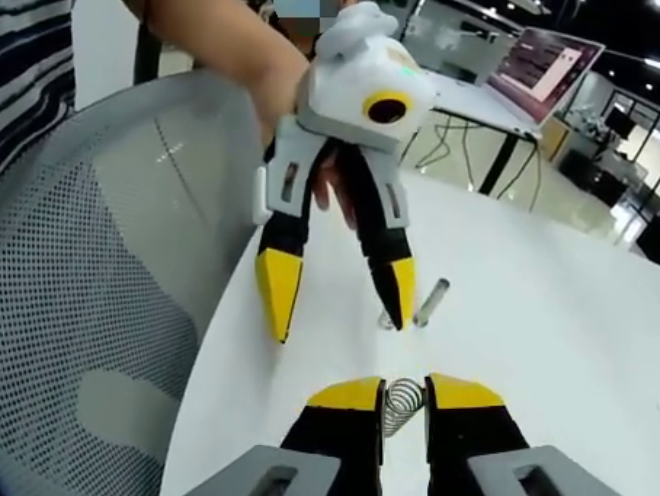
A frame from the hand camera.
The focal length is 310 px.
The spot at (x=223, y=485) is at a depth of 49 mm.
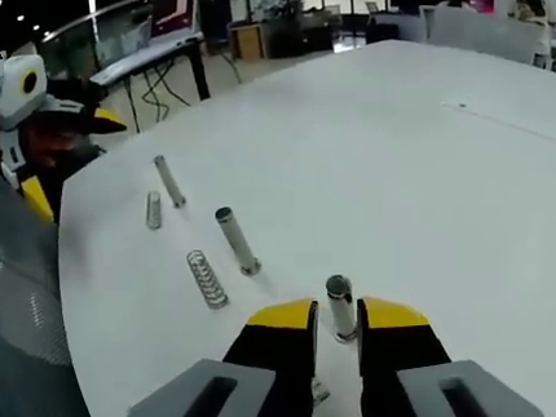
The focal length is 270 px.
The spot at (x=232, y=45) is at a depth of 4367 mm.
